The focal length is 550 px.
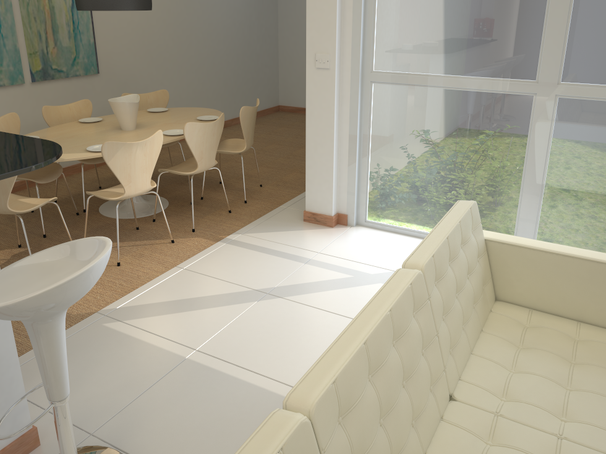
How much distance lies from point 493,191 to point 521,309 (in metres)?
1.61

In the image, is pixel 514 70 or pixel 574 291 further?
pixel 514 70

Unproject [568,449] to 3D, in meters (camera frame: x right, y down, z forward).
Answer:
(0.83, 0.70, 1.76)

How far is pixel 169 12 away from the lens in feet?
21.9

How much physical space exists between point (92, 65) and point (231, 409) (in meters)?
4.60

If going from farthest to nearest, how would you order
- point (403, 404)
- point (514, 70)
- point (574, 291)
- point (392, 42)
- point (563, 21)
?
point (392, 42)
point (514, 70)
point (563, 21)
point (574, 291)
point (403, 404)

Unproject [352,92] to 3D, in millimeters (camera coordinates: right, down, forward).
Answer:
(378, -1033, 4162)

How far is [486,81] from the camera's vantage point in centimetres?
371

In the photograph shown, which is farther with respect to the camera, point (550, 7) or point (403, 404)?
point (550, 7)

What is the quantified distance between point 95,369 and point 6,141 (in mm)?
1230

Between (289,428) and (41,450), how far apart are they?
1.66 meters

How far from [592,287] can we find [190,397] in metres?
1.87

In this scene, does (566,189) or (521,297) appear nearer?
(521,297)

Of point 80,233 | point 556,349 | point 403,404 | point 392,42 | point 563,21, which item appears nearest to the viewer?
point 403,404

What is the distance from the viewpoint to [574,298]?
2412 millimetres

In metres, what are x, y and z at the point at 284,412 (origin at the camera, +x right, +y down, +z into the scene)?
(-0.04, 0.40, 1.22)

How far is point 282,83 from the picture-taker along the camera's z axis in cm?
913

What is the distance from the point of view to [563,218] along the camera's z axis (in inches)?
149

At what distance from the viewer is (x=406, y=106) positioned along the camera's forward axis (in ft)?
13.3

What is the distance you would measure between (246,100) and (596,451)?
743cm

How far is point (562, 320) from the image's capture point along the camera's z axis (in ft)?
7.99

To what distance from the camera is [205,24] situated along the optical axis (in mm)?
7283

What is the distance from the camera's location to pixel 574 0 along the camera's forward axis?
3.30 metres
